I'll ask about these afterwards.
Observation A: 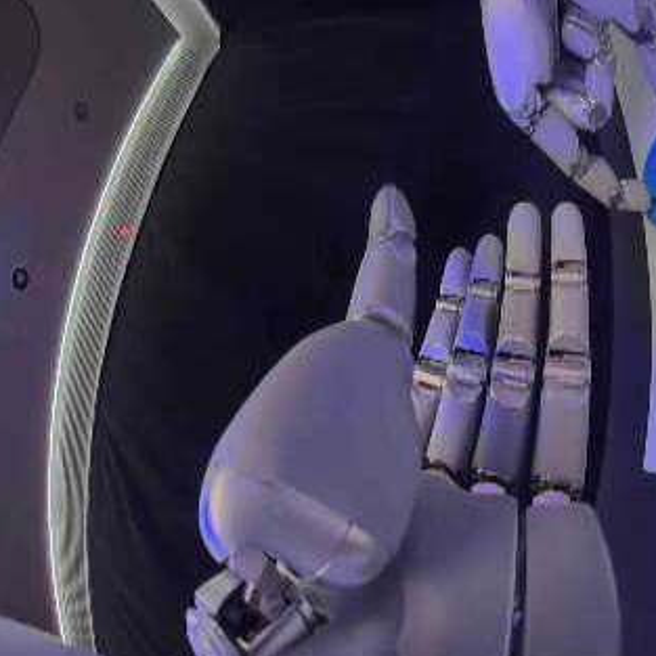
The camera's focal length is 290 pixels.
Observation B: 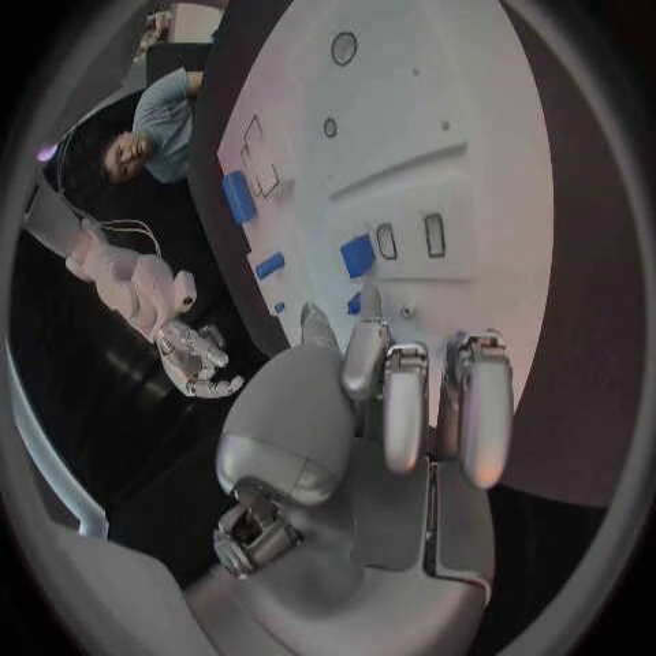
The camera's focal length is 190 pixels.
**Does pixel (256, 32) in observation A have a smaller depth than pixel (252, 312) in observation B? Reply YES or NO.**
NO

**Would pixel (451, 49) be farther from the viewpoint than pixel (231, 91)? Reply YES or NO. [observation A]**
NO

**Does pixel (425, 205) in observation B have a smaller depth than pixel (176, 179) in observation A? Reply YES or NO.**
YES

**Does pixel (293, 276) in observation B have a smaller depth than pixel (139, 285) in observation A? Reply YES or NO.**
YES

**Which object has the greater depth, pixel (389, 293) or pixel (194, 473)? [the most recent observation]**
Pixel (194, 473)

